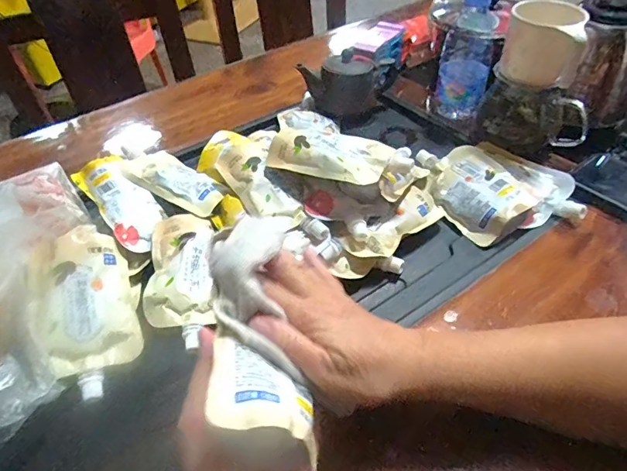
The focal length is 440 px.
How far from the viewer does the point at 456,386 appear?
28.3 centimetres

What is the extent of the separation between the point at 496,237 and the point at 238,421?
344 millimetres

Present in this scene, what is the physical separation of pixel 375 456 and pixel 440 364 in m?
0.093

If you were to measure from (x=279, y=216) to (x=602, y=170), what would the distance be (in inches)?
15.10

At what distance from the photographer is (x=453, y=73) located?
23.14 inches

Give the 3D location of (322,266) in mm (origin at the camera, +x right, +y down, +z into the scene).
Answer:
(8, 27, 378)

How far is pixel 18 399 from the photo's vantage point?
320 mm

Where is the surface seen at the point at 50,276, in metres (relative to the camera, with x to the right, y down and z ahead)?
(-0.234, 0.037, 0.391)

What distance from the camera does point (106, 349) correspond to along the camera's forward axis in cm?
39.1

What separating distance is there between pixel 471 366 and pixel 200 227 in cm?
29.9

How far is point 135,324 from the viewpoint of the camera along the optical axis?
0.411 meters

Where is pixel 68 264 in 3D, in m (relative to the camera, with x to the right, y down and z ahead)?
(-0.226, 0.027, 0.404)

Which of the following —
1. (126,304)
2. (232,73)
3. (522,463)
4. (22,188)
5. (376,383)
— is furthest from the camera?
(232,73)

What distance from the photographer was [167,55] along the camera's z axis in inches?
41.72

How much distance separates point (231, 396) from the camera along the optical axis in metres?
0.235

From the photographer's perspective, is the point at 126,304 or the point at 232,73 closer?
the point at 126,304

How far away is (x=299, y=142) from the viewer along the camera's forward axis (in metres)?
0.467

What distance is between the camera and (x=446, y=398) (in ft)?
0.933

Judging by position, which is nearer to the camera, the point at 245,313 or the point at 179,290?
the point at 245,313

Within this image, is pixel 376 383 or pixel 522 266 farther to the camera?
pixel 522 266

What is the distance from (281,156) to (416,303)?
20.4cm

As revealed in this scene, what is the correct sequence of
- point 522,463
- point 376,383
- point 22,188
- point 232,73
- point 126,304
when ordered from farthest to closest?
point 232,73 > point 22,188 > point 126,304 > point 522,463 > point 376,383

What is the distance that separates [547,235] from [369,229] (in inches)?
7.40
